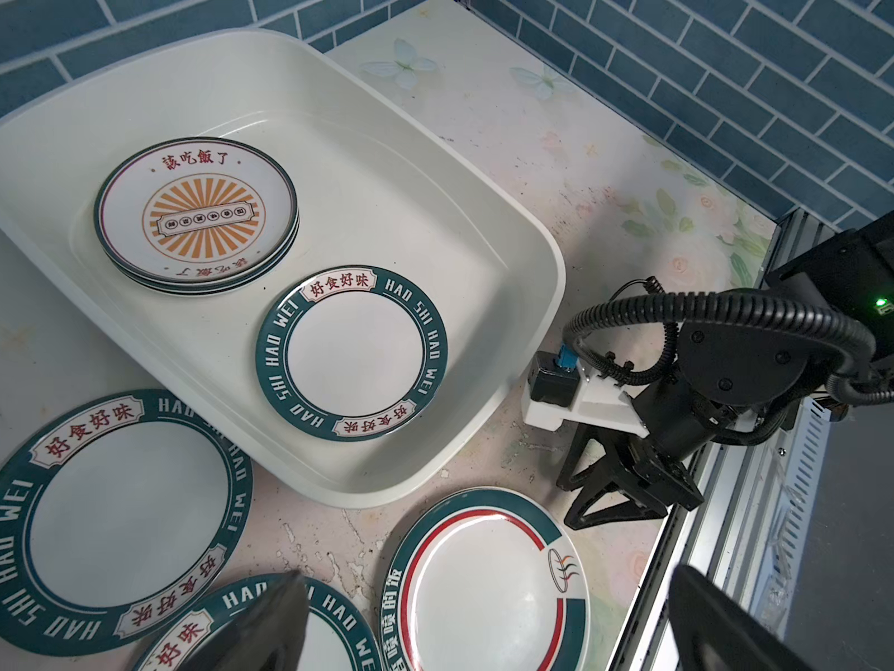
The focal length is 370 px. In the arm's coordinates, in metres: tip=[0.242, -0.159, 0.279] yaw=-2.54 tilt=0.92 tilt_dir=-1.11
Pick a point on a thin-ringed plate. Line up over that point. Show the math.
Thin-ringed plate: at (353, 343)
Where the gripper would land: (425, 566)
Offset right in the picture ≈ -0.087 m
Offset up in the picture ≈ 0.193 m
Picture right, in the arm's axes = (cos(yaw), sin(yaw)) = (cos(-2.54), sin(-2.54)) = (-0.824, -0.566)
Picture up, in the arm's axes = (-sin(yaw), cos(yaw)) = (0.566, -0.824)
Move = offset right × picture right + offset up × picture up = -0.087 × (-0.824, -0.566) + 0.193 × (0.566, -0.824) = (0.181, -0.110) m
Target = tip + move = (0.242, -0.159) + (0.181, -0.110) = (0.423, -0.269) m
Length of the move = √(0.181² + (-0.110)²) = 0.212 m
Already lined up (within 0.02 m)? 0.212 ≥ 0.02, so no
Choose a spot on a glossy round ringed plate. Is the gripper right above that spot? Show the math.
Glossy round ringed plate: at (484, 592)
Where the gripper would land: (425, 566)
Offset right in the picture ≈ 0.054 m
Offset up in the picture ≈ -0.020 m
Picture right, in the arm's axes = (cos(yaw), sin(yaw)) = (cos(-2.54), sin(-2.54)) = (-0.824, -0.566)
Picture up, in the arm's axes = (-sin(yaw), cos(yaw)) = (0.566, -0.824)
Move = offset right × picture right + offset up × picture up = 0.054 × (-0.824, -0.566) + (-0.020) × (0.566, -0.824) = (-0.056, -0.014) m
Target = tip + move = (0.242, -0.159) + (-0.056, -0.014) = (0.186, -0.173) m
Length of the move = √((-0.056)² + (-0.014)²) = 0.058 m
Lined up (within 0.02 m)? 0.058 ≥ 0.02, so no
